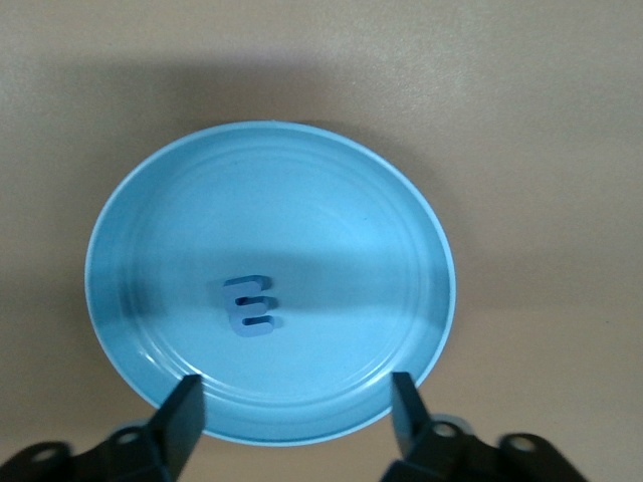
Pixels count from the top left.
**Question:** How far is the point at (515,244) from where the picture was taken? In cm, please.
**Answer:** 22.6 cm

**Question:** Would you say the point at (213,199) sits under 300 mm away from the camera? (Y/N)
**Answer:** Y

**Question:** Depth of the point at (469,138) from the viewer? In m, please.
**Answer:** 0.204 m

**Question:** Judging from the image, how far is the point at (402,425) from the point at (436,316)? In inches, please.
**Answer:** 3.9 in

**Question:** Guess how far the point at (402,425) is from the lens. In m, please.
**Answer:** 0.130 m

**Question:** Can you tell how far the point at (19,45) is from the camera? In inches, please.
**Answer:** 7.3 in

